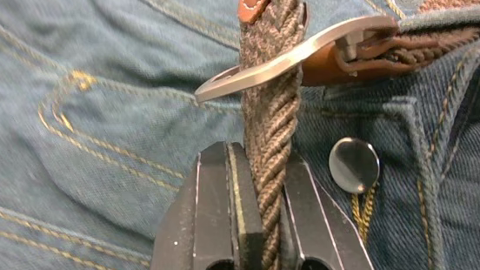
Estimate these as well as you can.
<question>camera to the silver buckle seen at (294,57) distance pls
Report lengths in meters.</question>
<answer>0.066 meters.</answer>
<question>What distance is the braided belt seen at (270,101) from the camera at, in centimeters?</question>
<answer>7.1 centimeters.</answer>
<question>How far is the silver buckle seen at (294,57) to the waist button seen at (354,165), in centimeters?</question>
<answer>4.2 centimeters.</answer>
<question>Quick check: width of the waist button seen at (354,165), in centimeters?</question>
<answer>1.5 centimeters.</answer>
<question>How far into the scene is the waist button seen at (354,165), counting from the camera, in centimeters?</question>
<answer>9.3 centimeters.</answer>
